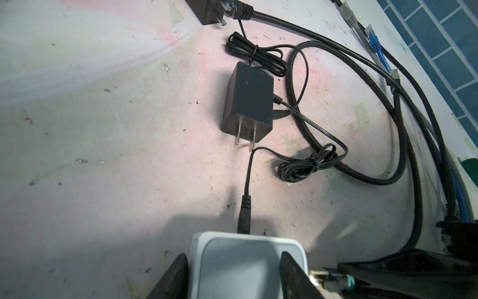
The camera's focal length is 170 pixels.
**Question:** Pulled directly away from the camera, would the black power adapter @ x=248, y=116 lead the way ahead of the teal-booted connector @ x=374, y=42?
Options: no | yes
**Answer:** no

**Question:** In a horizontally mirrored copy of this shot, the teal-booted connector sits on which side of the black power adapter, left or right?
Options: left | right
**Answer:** left

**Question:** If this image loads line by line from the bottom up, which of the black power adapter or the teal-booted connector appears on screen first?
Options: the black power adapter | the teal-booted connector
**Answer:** the black power adapter

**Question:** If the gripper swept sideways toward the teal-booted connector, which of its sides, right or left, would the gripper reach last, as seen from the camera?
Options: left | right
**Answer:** right

